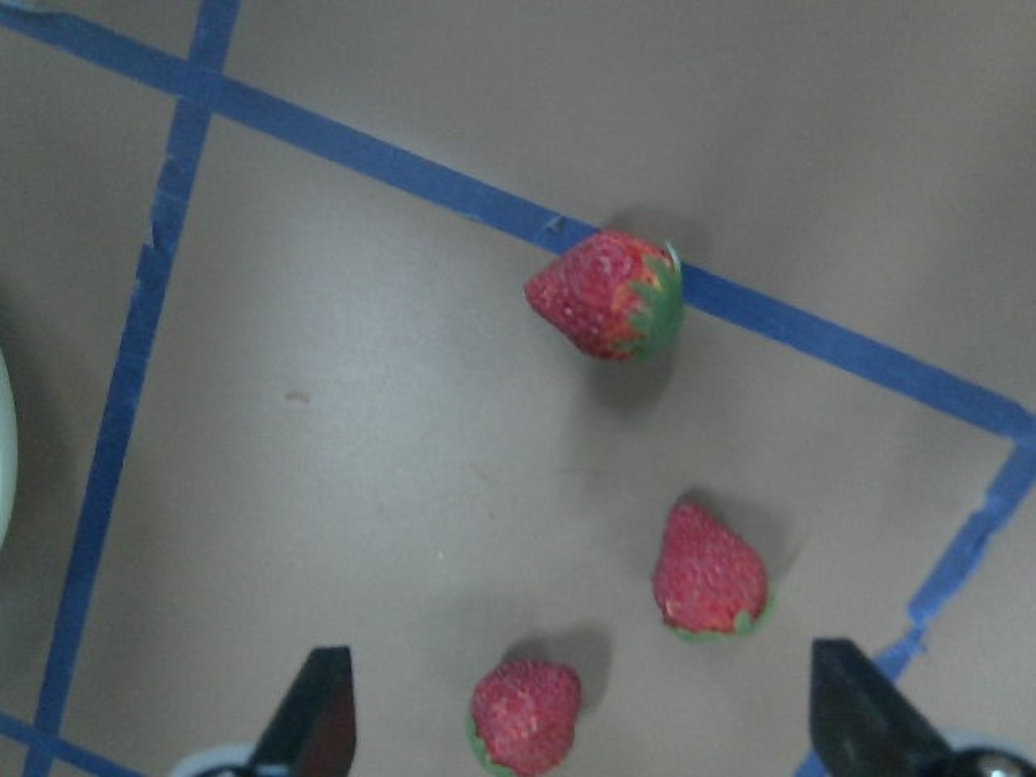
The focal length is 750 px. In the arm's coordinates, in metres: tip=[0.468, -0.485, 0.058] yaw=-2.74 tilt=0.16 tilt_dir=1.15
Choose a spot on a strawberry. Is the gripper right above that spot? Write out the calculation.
Strawberry: at (609, 292)
Where the gripper would land: (588, 546)
Offset right in the image ≈ 0.006 m
Offset up in the image ≈ 0.076 m
Image right, in the arm's axes = (cos(yaw), sin(yaw)) = (cos(-2.74), sin(-2.74)) = (-0.920, -0.391)
Image up, in the arm's axes = (-sin(yaw), cos(yaw)) = (0.391, -0.920)
Move = offset right × image right + offset up × image up = 0.006 × (-0.920, -0.391) + 0.076 × (0.391, -0.920) = (0.024, -0.072) m
New position = tip + move = (0.468, -0.485) + (0.024, -0.072) = (0.492, -0.557) m
Distance to move = √(0.024² + (-0.072)²) = 0.076 m
Lined up (within 0.02 m)? 0.076 ≥ 0.02, so no
